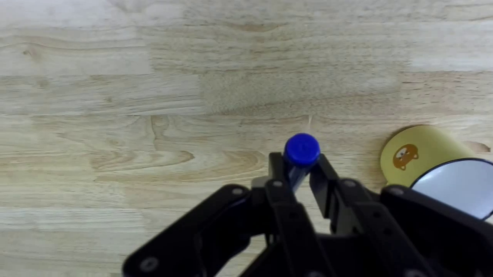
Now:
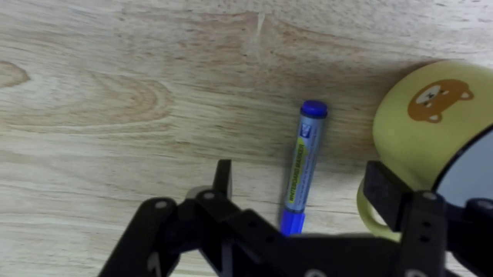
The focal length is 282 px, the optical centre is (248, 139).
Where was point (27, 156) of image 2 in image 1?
[188, 194]
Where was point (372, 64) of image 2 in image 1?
[374, 130]
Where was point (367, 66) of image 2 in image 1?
[371, 131]
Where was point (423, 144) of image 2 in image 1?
[400, 178]
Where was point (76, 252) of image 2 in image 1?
hidden
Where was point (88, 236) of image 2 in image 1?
hidden
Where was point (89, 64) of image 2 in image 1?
[223, 147]
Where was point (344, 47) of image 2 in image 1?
[357, 124]
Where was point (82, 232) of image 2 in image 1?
hidden
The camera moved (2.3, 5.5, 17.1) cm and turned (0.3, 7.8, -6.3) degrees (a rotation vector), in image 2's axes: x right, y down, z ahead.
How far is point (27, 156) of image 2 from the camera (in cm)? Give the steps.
In image 1: (188, 194)
Lens distortion: small
Corrected for the turn = (188, 194) rotated by (-0.3, -7.8, 6.3) degrees = (140, 188)
Disparity in x = 140 - 27 = 113 px
Pixels from centre = 140 - 248 = -108 px
Depth = (focal length × move right - pixels from centre × move ahead) / disparity = (282 × 2.3 - (-108) × 17.1) / 113 = (648.6 - (-1846.8)) / 113 = 2495.4 / 113 = 22.1 cm
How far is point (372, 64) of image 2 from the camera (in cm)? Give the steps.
In image 1: (374, 130)
Lens distortion: small
Corrected for the turn = (374, 130) rotated by (-0.3, -7.8, 6.3) degrees = (331, 143)
Disparity in y = 143 - 64 = 79 px
Pixels from centre = 143 - 139 = 4 px
Depth = (focal length × move down - pixels from centre × move ahead) / disparity = (282 × 5.5 - 4 × 17.1) / 79 = (1551 - 68.4) / 79 = 1482.6 / 79 = 18.8 cm
